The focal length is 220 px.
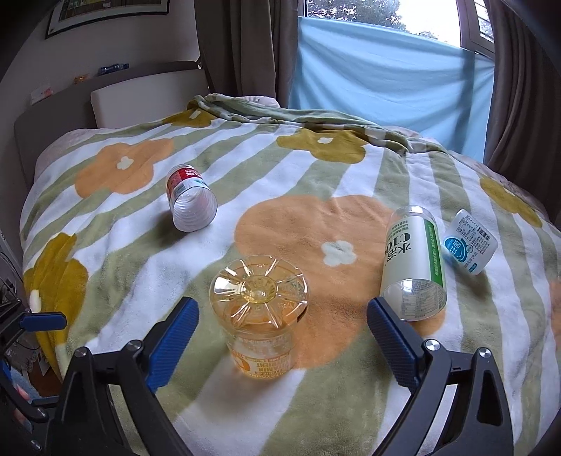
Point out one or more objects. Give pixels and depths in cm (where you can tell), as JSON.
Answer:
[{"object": "orange cup", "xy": [258, 316], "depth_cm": 10.9}, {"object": "red-labelled cup", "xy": [189, 203], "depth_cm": 25.0}, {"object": "small blue-labelled cup", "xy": [470, 246]}, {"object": "white-and-green cup", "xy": [414, 267], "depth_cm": 14.6}]

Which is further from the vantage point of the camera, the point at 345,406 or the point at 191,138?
the point at 191,138

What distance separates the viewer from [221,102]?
71.1 cm

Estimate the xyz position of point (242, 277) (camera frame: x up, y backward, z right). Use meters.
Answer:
(-0.023, -0.128, -0.023)

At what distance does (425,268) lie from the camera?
14.0cm

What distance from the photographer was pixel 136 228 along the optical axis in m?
0.281

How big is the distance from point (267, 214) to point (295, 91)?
1050 millimetres

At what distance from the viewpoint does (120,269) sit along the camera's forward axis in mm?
214

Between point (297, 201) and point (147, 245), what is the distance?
0.764ft

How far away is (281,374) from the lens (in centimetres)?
14.3

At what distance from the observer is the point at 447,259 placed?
0.226 m

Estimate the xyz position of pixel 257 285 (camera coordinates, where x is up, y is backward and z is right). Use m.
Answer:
(-0.027, -0.124, -0.014)

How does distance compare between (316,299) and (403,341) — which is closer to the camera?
(403,341)

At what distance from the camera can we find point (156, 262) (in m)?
0.220

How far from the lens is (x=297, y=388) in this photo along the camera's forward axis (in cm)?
13.3

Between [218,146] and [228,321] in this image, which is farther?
[218,146]

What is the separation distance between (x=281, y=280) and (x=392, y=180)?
0.384 meters

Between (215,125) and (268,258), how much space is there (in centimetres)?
69.4
